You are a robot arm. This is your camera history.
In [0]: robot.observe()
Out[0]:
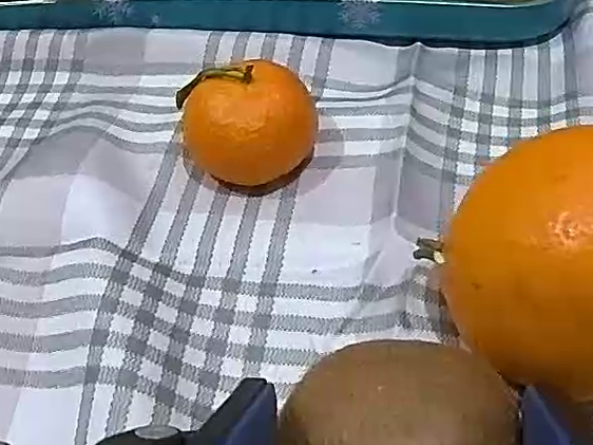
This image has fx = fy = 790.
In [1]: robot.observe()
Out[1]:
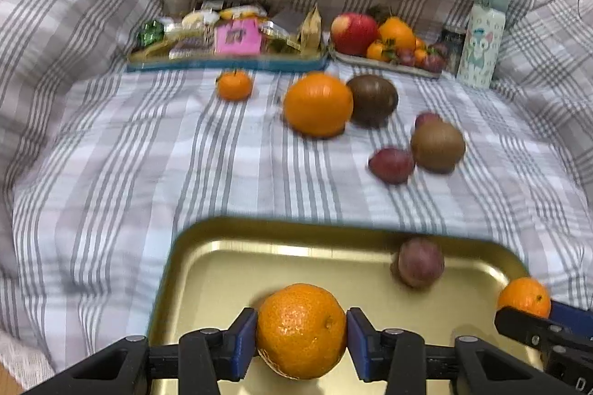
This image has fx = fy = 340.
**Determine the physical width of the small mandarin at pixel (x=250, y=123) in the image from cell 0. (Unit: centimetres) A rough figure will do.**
About 4 cm

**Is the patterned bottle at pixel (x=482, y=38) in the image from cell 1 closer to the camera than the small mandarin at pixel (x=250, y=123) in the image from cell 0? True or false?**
False

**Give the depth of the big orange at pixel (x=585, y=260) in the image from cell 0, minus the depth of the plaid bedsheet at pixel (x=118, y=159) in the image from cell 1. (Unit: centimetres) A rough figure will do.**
-14 cm

